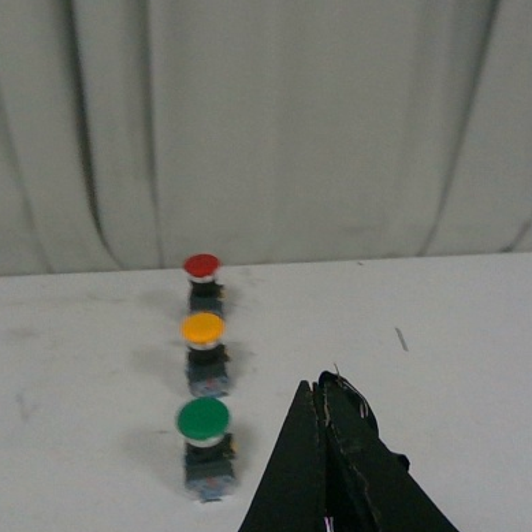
1. Depth to the yellow button at [203, 327], please. [cm]
46.5 cm.
2. What's the grasp width for the green button at [203, 420]? [cm]
3.5 cm.
3. which one is more distant the red button at [200, 266] or the green button at [203, 420]
The red button.
